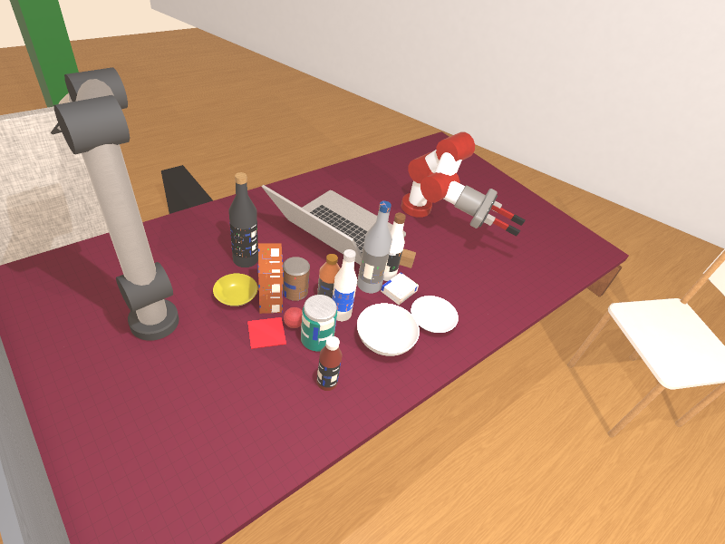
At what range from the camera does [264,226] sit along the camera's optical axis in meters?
1.577

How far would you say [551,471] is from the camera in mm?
2039

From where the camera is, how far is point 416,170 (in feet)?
5.281

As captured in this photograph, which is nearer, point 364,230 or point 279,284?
point 279,284

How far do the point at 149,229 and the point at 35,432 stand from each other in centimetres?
67.6

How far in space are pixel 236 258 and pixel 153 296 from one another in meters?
0.326

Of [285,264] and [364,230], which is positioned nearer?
[285,264]

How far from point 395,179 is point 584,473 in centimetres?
149.6

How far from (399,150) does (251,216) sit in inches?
37.09

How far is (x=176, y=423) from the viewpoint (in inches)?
41.84

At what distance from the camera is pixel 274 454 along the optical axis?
1042mm

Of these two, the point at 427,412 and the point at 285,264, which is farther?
the point at 427,412

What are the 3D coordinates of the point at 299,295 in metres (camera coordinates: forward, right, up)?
(1.347, -0.178, -0.065)

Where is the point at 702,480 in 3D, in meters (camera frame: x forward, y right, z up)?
(2.100, 1.501, -0.917)

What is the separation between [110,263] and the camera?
137.4 centimetres

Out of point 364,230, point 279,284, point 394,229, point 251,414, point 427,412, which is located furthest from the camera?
point 427,412

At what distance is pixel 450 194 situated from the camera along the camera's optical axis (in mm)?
1464

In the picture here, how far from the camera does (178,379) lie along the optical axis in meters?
1.141

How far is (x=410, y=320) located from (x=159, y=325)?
65.4cm

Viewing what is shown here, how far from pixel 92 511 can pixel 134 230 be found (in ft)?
1.845

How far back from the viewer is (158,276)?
1128mm

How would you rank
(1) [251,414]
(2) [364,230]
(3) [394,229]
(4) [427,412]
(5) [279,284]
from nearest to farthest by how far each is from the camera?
(1) [251,414]
(5) [279,284]
(3) [394,229]
(2) [364,230]
(4) [427,412]

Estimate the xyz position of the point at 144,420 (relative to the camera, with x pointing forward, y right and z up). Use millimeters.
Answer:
(1059, -485, -330)
